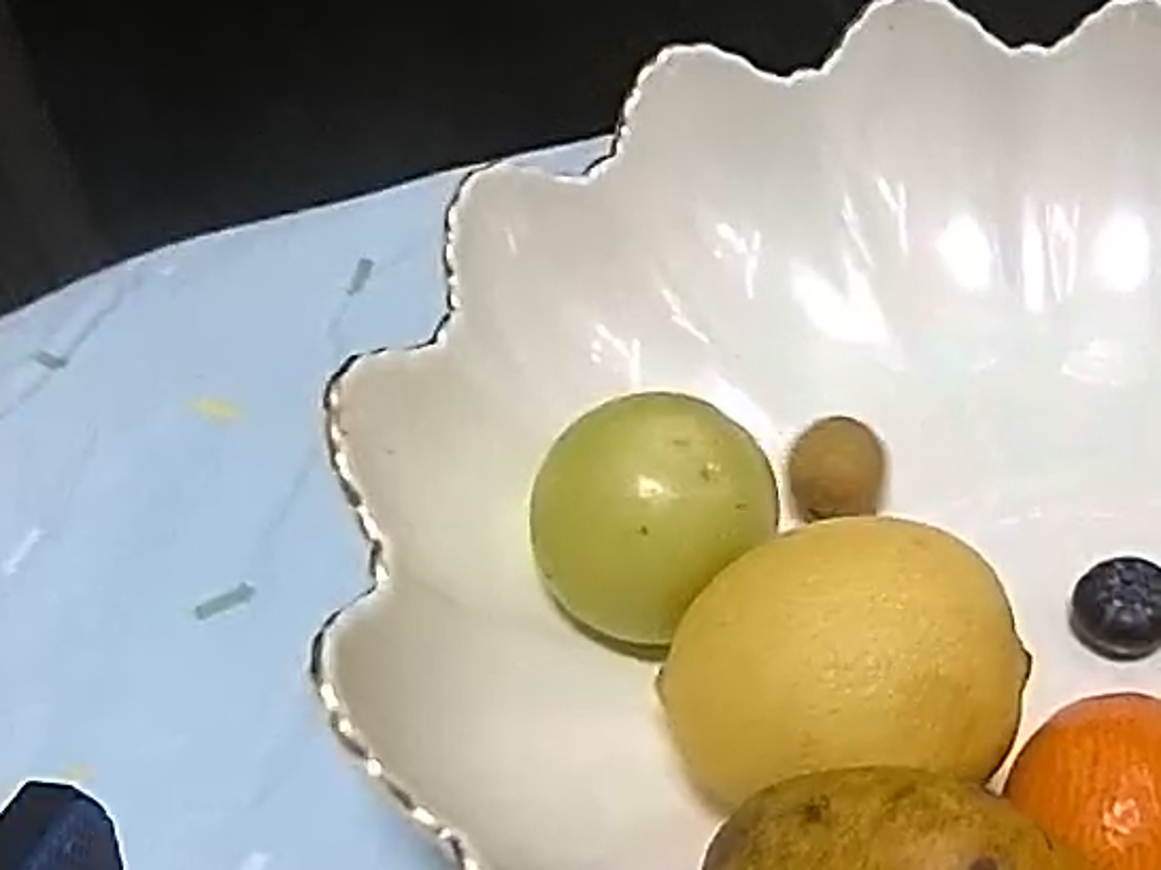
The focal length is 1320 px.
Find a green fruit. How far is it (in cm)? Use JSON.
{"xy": [649, 511], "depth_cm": 23.7}
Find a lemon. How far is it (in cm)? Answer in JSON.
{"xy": [845, 656], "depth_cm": 20.0}
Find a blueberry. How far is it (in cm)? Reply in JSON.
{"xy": [1125, 605], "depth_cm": 24.8}
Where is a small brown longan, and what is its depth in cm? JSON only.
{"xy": [838, 466], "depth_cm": 26.9}
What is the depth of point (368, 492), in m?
0.228
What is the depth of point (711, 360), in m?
0.296
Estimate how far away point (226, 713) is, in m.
0.268
